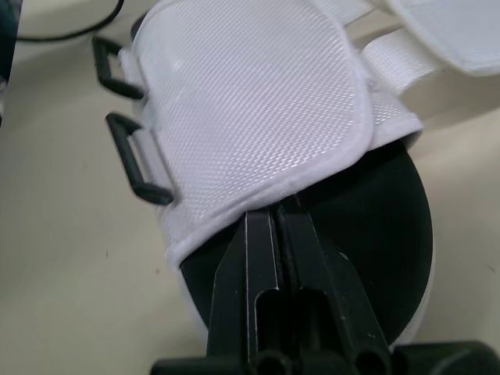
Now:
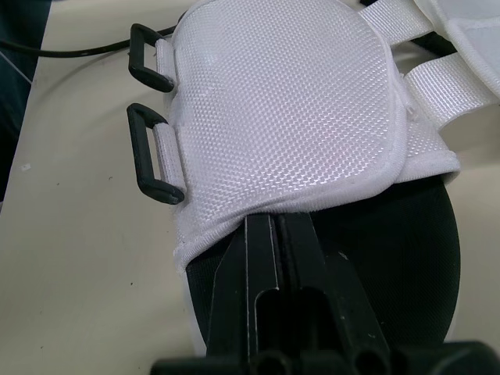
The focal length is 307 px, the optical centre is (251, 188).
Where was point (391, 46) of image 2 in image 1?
[344, 26]
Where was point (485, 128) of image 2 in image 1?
[431, 96]
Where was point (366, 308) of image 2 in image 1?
on the gripper
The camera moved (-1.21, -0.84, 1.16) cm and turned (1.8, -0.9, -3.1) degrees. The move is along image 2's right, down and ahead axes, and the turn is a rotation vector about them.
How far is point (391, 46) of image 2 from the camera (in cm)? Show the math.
In image 1: (344, 26)
Lens distortion: small
Corrected for the turn = (344, 26) rotated by (-1.8, 0.9, 3.1) degrees = (356, 43)
Disparity in x = 356 - 391 = -35 px
Pixels from centre = 356 - 251 = 105 px
Depth = (focal length * move right - pixels from centre * move ahead) / disparity = (307 * (-1.21) - 105 * 1.16) / (-35) = (-371.47 - 121.8) / (-35) = -493.27 / (-35) = 14.1 cm
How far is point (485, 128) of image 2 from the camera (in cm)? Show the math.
In image 1: (431, 96)
Lens distortion: small
Corrected for the turn = (431, 96) rotated by (-1.8, 0.9, 3.1) degrees = (440, 116)
Disparity in x = 440 - 485 = -45 px
Pixels from centre = 440 - 251 = 189 px
Depth = (focal length * move right - pixels from centre * move ahead) / disparity = (307 * (-1.21) - 189 * 1.16) / (-45) = (-371.47 - 219.24) / (-45) = -590.71 / (-45) = 13.1 cm
